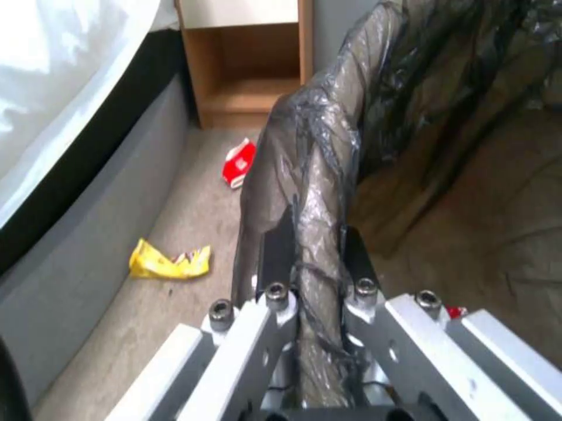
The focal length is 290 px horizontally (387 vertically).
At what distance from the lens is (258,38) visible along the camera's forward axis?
3.923ft

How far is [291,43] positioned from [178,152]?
1.914 ft

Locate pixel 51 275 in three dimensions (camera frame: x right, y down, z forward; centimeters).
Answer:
(-39.5, 8.2, 48.7)

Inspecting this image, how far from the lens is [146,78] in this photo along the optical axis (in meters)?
0.788

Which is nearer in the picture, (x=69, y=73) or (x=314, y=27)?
(x=69, y=73)

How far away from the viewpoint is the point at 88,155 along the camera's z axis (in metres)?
0.580

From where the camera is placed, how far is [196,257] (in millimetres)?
700

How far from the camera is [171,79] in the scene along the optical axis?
92.6cm

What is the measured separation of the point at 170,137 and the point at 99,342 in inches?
19.69

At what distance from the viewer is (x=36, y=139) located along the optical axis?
37.1 centimetres

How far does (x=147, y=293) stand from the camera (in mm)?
666

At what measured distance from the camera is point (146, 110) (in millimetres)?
797

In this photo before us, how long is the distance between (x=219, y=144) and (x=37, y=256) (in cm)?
62.9

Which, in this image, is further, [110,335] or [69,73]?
[110,335]

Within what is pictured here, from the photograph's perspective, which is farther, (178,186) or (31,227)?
(178,186)

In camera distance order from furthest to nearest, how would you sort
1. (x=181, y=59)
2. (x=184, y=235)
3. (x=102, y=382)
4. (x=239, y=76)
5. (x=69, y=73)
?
(x=239, y=76) → (x=181, y=59) → (x=184, y=235) → (x=102, y=382) → (x=69, y=73)

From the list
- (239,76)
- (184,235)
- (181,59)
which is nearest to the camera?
(184,235)

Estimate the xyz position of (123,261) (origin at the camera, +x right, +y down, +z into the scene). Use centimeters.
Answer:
(-37.1, 8.7, 67.0)

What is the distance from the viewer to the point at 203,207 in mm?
833

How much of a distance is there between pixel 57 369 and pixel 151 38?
0.654 m

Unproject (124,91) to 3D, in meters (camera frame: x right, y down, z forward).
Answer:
(-0.383, -0.224, 0.698)

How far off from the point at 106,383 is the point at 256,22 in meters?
0.800

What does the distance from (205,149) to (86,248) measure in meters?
0.510
